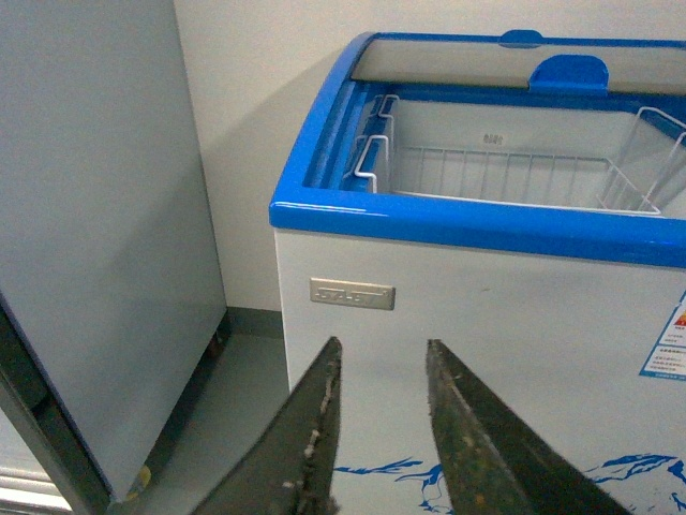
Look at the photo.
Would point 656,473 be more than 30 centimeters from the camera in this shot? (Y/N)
Y
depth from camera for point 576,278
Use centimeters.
Roughly 31.1 centimeters.
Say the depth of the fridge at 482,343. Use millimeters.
360 millimeters or so.
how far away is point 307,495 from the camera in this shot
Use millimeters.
About 61 millimeters.
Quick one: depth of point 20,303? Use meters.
About 0.517 meters.
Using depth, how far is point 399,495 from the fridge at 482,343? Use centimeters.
Around 26.5 centimeters.
